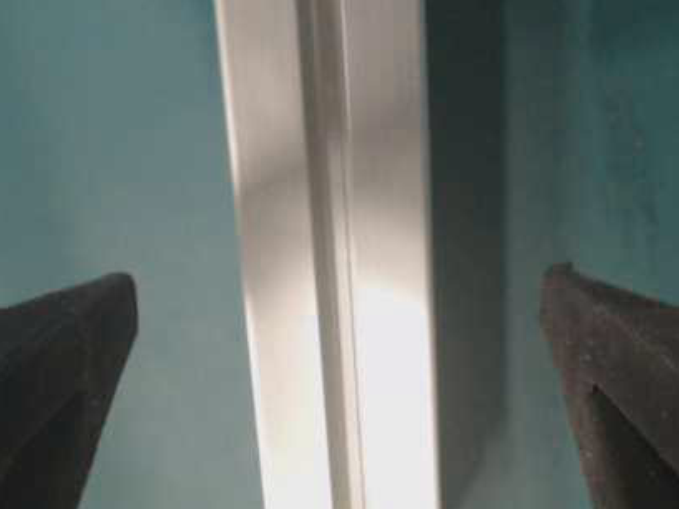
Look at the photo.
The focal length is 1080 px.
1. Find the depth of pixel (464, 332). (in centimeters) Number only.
22.5
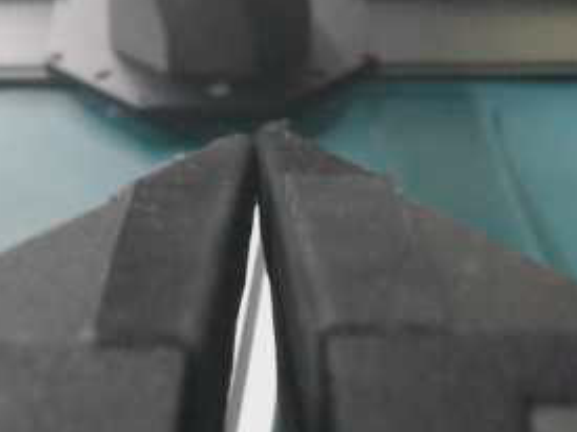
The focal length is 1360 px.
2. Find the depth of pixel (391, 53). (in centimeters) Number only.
85.4
